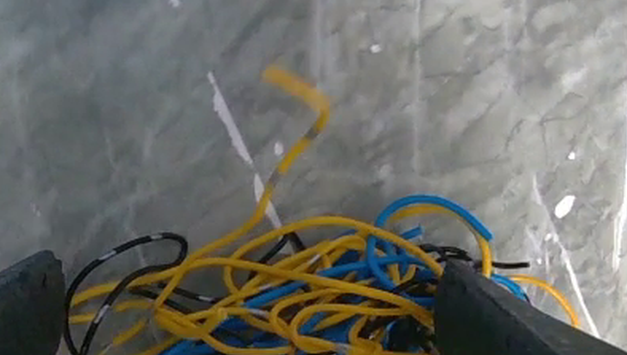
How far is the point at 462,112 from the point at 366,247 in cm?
4.8

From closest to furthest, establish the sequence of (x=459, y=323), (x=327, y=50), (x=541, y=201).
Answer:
(x=459, y=323) → (x=327, y=50) → (x=541, y=201)

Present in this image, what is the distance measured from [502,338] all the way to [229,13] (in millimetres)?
97

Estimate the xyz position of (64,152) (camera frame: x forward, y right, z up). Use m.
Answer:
(0.150, -0.055, 0.006)

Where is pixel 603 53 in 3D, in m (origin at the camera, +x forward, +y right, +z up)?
(0.211, 0.087, 0.037)

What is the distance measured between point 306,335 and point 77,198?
63mm

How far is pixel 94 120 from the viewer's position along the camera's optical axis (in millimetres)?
151

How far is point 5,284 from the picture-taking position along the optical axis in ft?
0.381

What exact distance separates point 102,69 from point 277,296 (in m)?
0.067

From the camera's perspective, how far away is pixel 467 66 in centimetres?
19.1

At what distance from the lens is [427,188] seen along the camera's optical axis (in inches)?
7.55

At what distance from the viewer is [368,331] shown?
174 millimetres

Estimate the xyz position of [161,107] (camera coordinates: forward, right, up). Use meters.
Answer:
(0.157, -0.035, 0.016)

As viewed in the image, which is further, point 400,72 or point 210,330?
point 400,72

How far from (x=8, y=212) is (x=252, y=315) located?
60 mm

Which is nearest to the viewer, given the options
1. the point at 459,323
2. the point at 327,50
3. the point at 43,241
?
the point at 459,323

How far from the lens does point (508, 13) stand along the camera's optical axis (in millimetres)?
194

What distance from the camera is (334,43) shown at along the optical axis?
0.173 m

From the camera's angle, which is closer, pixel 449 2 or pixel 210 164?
pixel 210 164

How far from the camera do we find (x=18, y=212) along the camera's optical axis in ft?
0.483

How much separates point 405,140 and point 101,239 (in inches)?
3.27

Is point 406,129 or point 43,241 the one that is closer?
point 43,241

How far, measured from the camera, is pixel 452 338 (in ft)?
0.432
